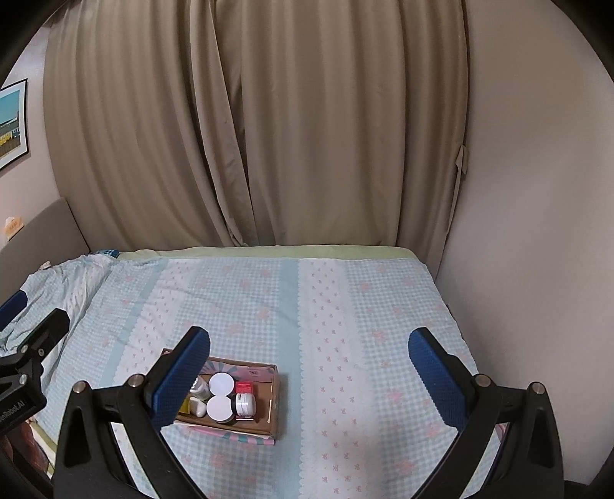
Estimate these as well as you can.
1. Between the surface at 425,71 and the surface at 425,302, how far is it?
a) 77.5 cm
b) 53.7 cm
a
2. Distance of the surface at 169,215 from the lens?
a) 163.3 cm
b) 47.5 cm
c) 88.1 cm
c
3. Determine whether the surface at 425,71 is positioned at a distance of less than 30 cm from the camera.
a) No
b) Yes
a
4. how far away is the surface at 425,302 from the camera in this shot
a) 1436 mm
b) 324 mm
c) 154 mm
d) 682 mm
d
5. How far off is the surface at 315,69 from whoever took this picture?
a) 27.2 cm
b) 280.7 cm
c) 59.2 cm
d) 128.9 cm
c
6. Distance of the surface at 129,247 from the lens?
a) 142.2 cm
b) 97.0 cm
b
